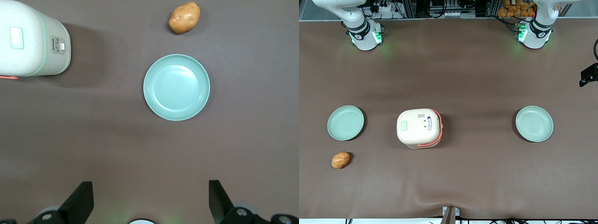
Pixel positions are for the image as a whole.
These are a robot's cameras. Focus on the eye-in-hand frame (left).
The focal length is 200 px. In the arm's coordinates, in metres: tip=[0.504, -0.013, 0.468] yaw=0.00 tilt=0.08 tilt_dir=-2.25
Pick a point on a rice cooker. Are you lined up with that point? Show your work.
Rice cooker: at (30, 39)
Going straight down, the gripper lands at: (170, 100)
Error right in the picture: about -0.295 m
Error up in the picture: about 0.162 m
Picture right, in the arm's axes = (cos(yaw), sin(yaw)) = (cos(0.00), sin(0.00)) = (1.000, 0.000)
Picture up, in the arm's axes = (-sin(yaw), cos(yaw)) = (0.000, 1.000)
Move = error right * picture right + error up * picture up = -0.295 * (1.000, 0.000) + 0.162 * (0.000, 1.000) = (-0.295, 0.162) m
Target = tip + move = (0.504, -0.013) + (-0.295, 0.162) = (0.209, 0.149) m
Length of the move = sqrt((-0.295)^2 + 0.162^2) = 0.337 m
Lined up (within 0.02 m)? 0.337 >= 0.02, so no
